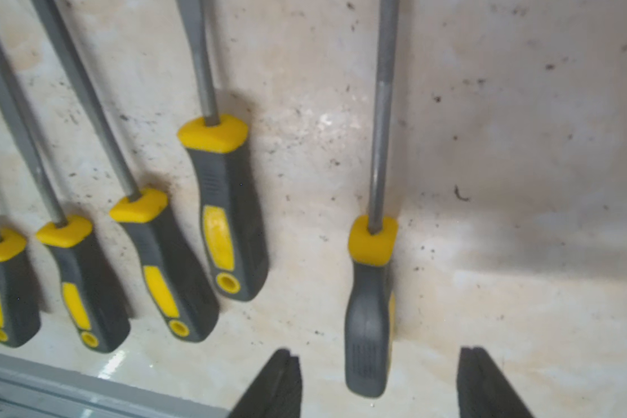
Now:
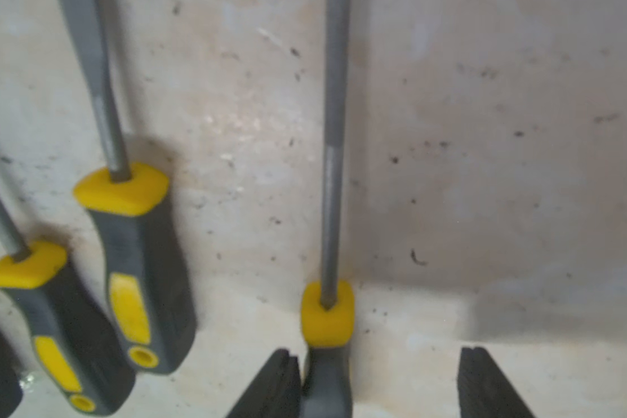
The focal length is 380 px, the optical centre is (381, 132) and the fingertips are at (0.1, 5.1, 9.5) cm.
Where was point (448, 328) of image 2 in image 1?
[491, 265]
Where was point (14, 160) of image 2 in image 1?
[130, 117]
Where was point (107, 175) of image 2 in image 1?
[202, 121]
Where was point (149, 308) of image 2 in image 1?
[234, 238]
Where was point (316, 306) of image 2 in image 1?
[363, 230]
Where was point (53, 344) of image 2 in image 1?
[158, 273]
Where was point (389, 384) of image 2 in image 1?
[437, 323]
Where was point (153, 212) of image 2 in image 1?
[237, 152]
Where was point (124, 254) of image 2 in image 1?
[214, 187]
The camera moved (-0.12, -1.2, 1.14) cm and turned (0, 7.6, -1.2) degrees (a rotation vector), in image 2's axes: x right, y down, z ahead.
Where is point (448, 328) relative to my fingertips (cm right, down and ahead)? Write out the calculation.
In image 1: (491, 265)
Lens distortion: small
Corrected for the turn = (491, 265) rotated by (0, -7.6, 1.2) degrees = (435, 263)
Shift in y = 263 − 328 = -65 px
Pixels from centre = 263 − 132 = 131 px
Depth = (focal length × move down − pixels from centre × move ahead) / shift = (380 × (-1.2) − 131 × 1.14) / (-65) = (-456 − 149.34) / (-65) = -605.34 / (-65) = 9.3 cm
Right of the camera ≈ 1.6 cm
Down from the camera ≈ 4.5 cm
From the fingertips = (right, down, depth) − fingertips = (1.6, 4.5, 9.3) − (0.1, 5.1, 9.5) = (1.5, -0.6, -0.2) cm
Would closing now pinch that exact spot? yes
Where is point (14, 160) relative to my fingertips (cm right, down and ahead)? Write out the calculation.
In image 1: (130, 117)
Lens distortion: small
Corrected for the turn = (130, 117) rotated by (0, -7.6, 1.2) degrees = (51, 109)
Shift in y = 109 − 160 = -51 px
Pixels from centre = 109 − 132 = -23 px
Depth = (focal length × move down − pixels from centre × move ahead) / shift = (380 × (-1.2) − (-23) × 1.14) / (-51) = (-456 − (-26.22)) / (-51) = -429.78 / (-51) = 8.4 cm
Right of the camera = (x − centre x) × depth / focal length = (14 − 381) × 8.4 / 380 = -8.1 cm
Down from the camera = (y − centre y) × depth / focal length = (160 − 132) × 8.4 / 380 = 0.6 cm
From the fingertips = (right, down, depth) − fingertips = (-8.1, 0.6, 8.4) − (0.1, 5.1, 9.5) = (-8.2, -4.5, -1.1) cm
Would closing now pinch that exact spot? no
